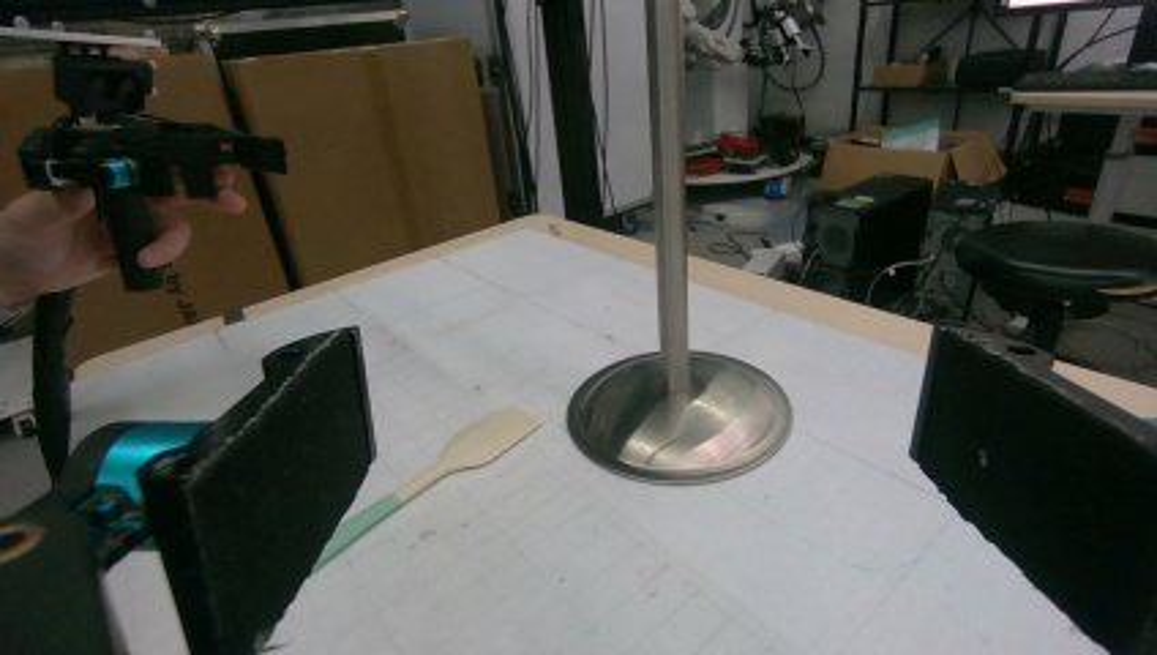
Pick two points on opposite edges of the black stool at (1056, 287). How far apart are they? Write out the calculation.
Real size ≈ 23.5 cm
Endpoints: (1056, 222), (1056, 347)
Apparent size = 347 − 222 = 125 px
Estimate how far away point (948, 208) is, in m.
1.590
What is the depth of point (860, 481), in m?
0.321
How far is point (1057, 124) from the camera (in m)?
2.606
